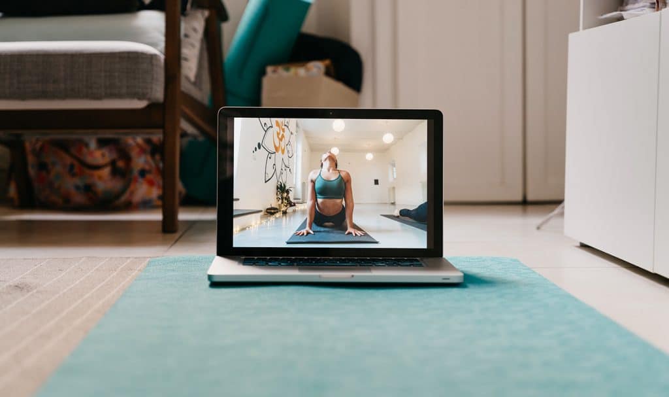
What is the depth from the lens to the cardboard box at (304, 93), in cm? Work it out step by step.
Opposite edges: (261, 92), (359, 93)
Physical span across the view ≈ 36.9 cm
Apparent span = √((359 - 261)² + (93 - 92)²) = 98 px
Focal length ≈ 520 px
Depth = focal length × physical span / apparent span = 520 × 36.9 / 98 = 195.8 cm
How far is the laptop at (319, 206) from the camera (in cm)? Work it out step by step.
Opposite edges: (207, 273), (462, 273)
Physical span across the view ≈ 38.3 cm
Apparent span = 462 - 207 = 255 px
Depth = focal length × physical span / apparent span = 520 × 38.3 / 255 = 78.1 cm
